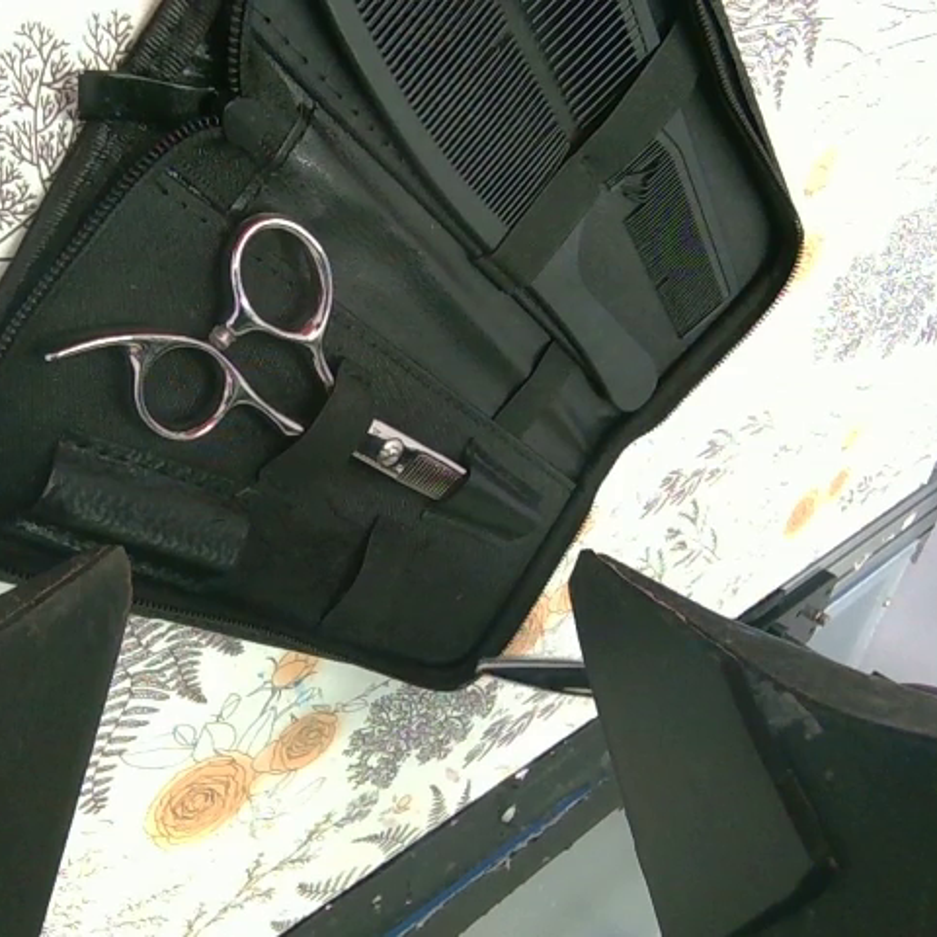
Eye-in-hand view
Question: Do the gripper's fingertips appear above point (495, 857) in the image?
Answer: Yes.

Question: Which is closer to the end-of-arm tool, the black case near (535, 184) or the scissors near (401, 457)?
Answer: It's the scissors.

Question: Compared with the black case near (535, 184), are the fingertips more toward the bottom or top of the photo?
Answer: The fingertips are closer to the bottom edge than the black case near (535, 184).

